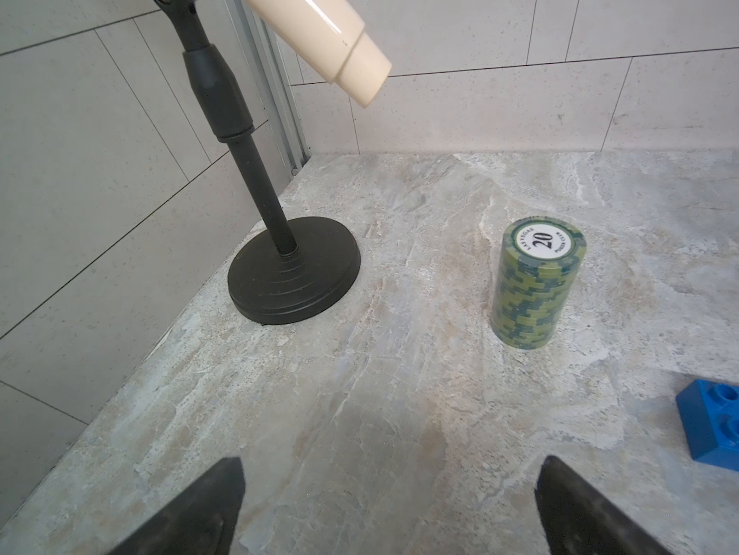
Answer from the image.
Query: Give the along-axis distance from the fingertip plane to the black round-based stand at (294, 271). Answer in a sentence.
Result: I'd say 0.168 meters.
Query: Left/right offset of the black round-based stand at (294, 271) with respect to the end effector? Tell me briefly.
Result: About 0.077 meters to the left.
